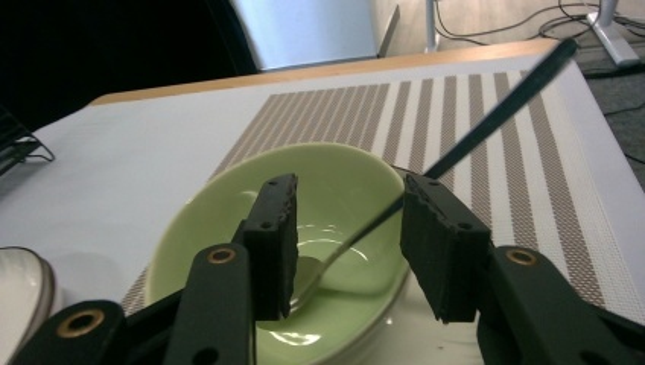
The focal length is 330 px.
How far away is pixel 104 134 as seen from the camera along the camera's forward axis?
47.2 cm

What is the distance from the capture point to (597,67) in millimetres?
1327

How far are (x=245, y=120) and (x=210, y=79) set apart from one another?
1.361 m

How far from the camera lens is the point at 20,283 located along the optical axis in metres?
0.248

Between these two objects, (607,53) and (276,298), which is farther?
(607,53)

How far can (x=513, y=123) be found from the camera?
10.40 inches

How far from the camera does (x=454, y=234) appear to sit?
0.071 metres

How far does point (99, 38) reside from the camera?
1321mm

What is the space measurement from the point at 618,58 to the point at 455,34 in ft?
2.621

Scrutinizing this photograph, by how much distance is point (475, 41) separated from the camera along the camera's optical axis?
5.732 ft

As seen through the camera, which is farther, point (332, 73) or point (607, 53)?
point (607, 53)

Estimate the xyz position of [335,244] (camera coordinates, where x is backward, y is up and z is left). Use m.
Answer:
(-0.196, -0.037, -0.008)

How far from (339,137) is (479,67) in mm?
166

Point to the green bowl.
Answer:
(230, 221)

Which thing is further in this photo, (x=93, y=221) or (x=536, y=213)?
(x=93, y=221)

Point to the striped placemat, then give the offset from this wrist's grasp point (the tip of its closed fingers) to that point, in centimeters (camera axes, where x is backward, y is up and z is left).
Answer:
[473, 99], offset (-18.9, 8.2, -13.1)

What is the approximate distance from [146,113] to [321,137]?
31.8cm

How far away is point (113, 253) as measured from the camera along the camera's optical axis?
277 millimetres

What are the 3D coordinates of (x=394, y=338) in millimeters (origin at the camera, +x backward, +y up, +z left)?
(-163, -78, -36)
